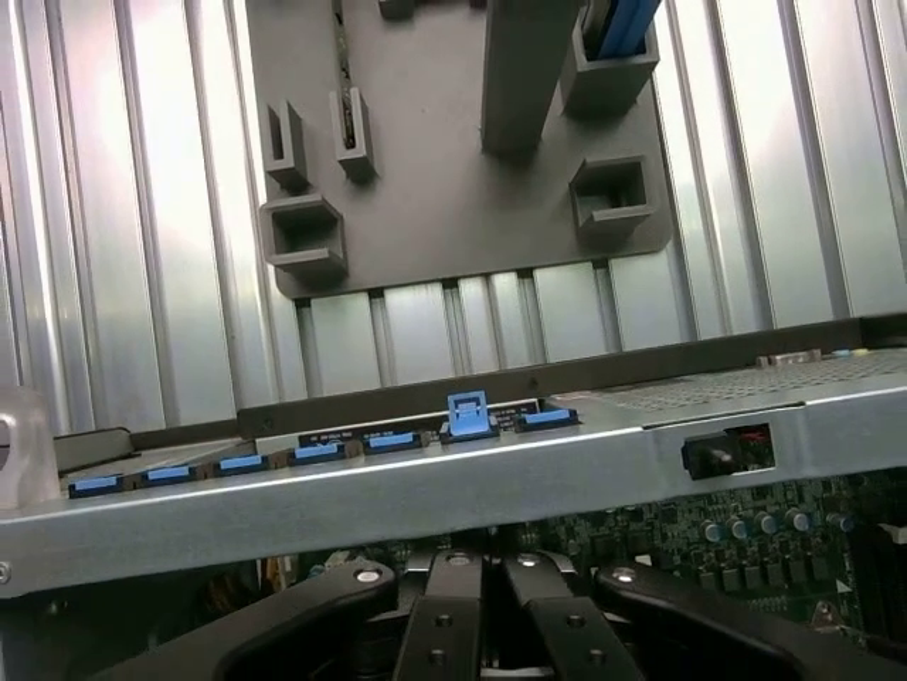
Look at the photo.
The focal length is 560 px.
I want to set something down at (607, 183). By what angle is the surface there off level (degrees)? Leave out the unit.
82
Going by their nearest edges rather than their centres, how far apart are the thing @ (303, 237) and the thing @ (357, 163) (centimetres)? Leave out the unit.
2.1
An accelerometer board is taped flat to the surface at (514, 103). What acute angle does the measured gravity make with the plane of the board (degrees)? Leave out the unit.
4
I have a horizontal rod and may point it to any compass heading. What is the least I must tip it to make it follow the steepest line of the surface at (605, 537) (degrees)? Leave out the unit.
3
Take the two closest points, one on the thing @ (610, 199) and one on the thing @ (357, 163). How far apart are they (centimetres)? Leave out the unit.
10.0
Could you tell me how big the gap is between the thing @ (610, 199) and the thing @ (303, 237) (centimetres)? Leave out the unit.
11.4
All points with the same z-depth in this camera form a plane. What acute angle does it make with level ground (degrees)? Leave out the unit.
5
